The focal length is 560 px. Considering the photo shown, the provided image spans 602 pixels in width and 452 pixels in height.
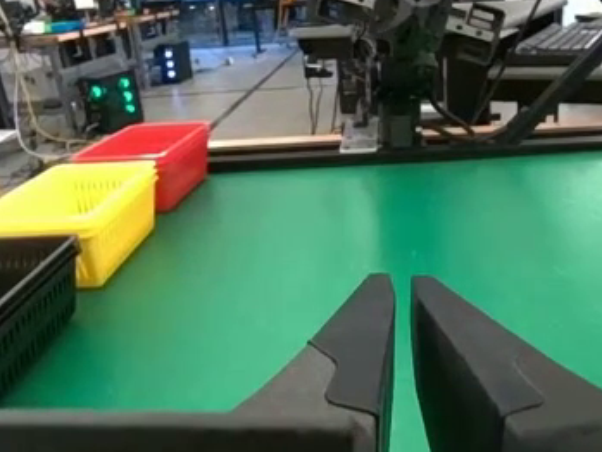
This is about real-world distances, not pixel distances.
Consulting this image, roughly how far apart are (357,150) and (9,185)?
3.385 metres

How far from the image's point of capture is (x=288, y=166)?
2.490 ft

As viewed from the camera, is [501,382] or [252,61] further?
[252,61]

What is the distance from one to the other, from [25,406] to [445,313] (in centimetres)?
35.4

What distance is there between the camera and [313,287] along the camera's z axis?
1.516 feet

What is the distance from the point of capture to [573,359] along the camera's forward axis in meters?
0.337

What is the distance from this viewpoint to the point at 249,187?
70.4 cm

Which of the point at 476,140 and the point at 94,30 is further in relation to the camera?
the point at 94,30

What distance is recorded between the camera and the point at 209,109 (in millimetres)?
4596

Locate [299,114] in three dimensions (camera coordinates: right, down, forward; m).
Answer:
(-0.005, -0.840, 4.204)

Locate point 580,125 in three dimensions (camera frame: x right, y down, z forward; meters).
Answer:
(0.405, -0.146, 0.772)

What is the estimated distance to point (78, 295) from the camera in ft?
1.619

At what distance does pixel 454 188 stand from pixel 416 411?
0.366 metres

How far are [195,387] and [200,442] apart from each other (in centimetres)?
34.1

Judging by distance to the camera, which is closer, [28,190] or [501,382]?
[501,382]

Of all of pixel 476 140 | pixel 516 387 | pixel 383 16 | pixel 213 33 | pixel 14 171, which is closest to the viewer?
pixel 516 387

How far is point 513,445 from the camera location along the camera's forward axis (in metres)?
0.053

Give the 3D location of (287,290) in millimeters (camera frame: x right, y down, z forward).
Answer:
(-10, 52, 461)

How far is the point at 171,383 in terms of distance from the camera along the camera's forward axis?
36.7 centimetres

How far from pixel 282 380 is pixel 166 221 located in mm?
580

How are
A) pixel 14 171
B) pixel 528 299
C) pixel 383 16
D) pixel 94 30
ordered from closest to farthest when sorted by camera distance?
1. pixel 528 299
2. pixel 383 16
3. pixel 14 171
4. pixel 94 30

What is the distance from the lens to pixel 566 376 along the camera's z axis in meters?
0.063

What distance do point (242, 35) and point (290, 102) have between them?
0.904m
